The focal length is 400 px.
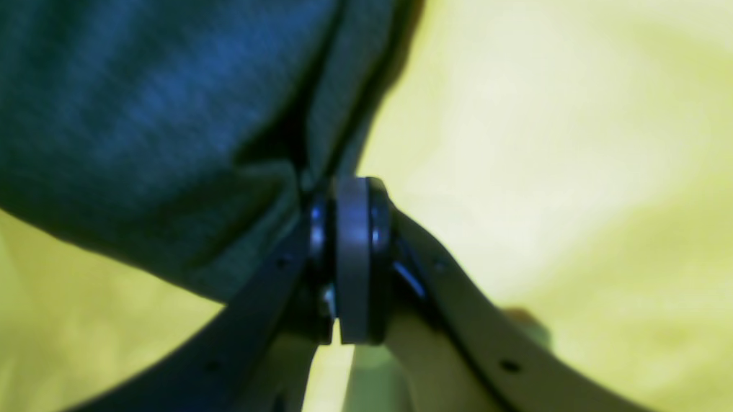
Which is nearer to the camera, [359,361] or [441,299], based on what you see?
[441,299]

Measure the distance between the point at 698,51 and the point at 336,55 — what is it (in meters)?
0.137

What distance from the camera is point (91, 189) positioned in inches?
6.28

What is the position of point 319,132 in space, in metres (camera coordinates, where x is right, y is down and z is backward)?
(-0.018, -0.028, -0.155)

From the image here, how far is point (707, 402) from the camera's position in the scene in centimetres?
13.2

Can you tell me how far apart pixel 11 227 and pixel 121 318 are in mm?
74

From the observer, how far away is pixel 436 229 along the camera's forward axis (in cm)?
15.4

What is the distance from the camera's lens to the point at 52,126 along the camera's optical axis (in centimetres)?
16.4

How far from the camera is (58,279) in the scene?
17.6cm

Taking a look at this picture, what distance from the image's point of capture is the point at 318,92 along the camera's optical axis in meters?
0.160

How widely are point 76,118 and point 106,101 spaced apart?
0.048 ft

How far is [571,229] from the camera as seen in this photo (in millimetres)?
147

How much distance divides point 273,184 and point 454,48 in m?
0.092

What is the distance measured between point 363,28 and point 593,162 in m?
0.103

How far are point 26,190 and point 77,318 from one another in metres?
0.060

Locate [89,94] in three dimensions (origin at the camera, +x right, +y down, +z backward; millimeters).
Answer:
(-117, -47, -165)

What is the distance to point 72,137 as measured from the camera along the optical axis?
0.163m

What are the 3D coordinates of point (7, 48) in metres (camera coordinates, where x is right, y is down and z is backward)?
(-0.159, -0.070, -0.171)

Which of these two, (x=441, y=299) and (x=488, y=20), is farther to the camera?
(x=488, y=20)

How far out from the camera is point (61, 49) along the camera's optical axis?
0.559 ft
